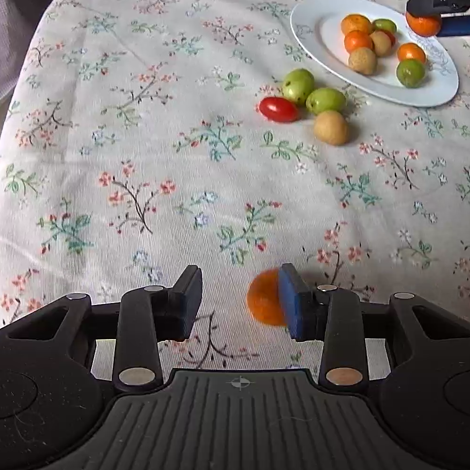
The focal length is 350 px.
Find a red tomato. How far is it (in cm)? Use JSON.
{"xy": [279, 109], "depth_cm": 27.3}
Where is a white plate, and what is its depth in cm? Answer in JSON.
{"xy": [316, 20], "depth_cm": 36.6}
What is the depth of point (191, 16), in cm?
36.3
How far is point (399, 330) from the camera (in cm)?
7.7
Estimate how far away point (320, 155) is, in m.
0.27
